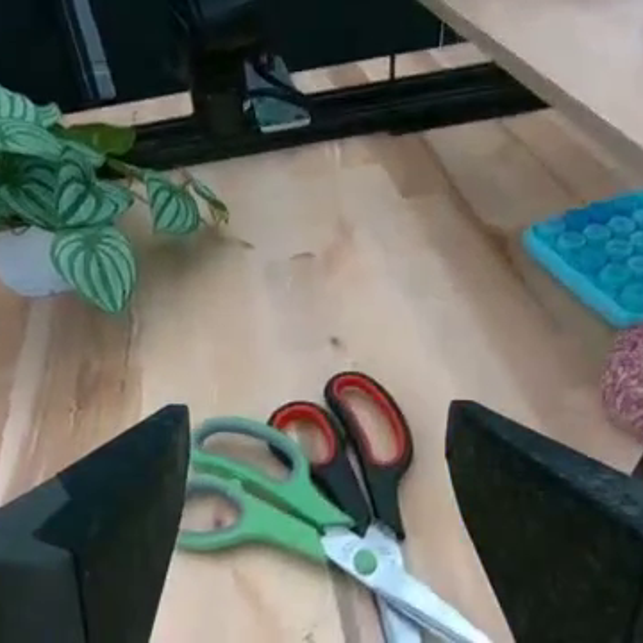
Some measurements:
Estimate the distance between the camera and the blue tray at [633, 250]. 14.7 in
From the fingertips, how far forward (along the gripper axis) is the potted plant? 11.1 in
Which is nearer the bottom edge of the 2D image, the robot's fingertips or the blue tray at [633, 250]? the robot's fingertips
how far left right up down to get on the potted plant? 6.1 in left / 0.4 in up
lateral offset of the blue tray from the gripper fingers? 9.1 in right
